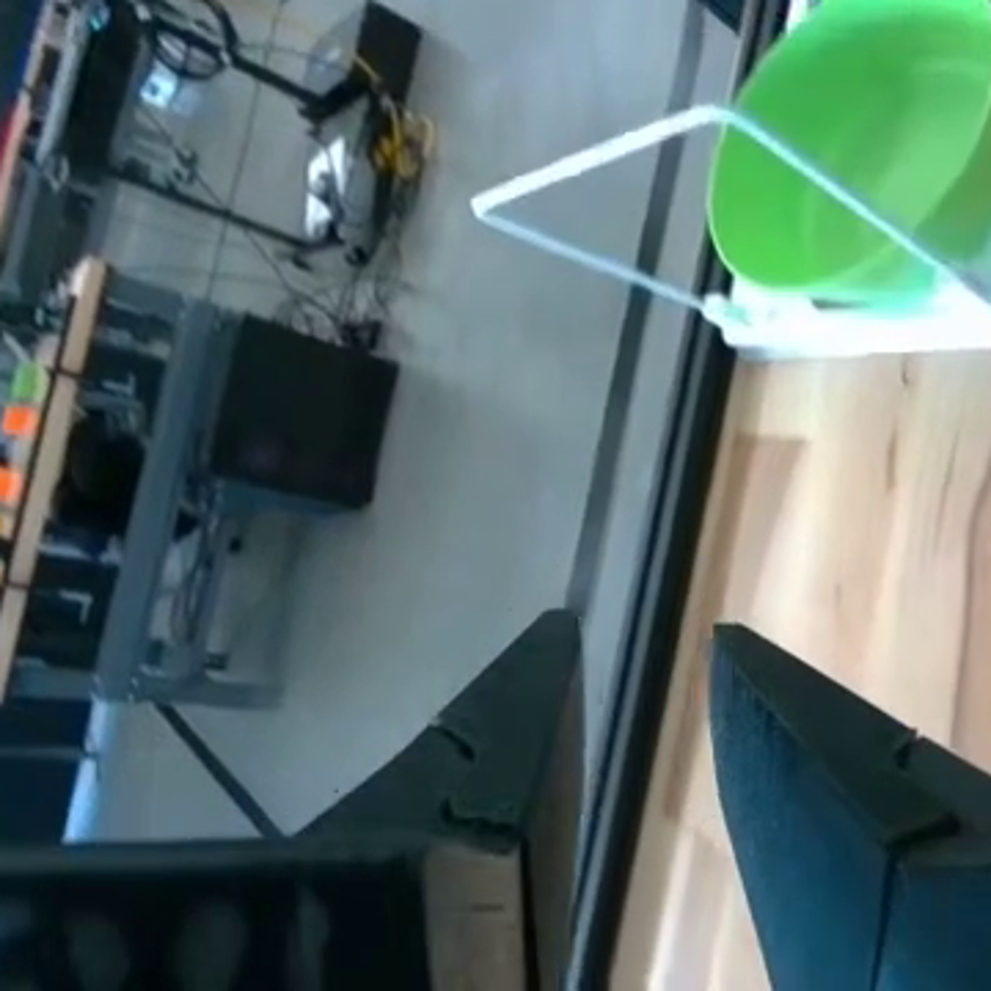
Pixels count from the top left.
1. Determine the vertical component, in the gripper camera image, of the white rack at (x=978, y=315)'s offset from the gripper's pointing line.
up 12 mm
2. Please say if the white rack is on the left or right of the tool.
right
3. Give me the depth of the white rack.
307 mm
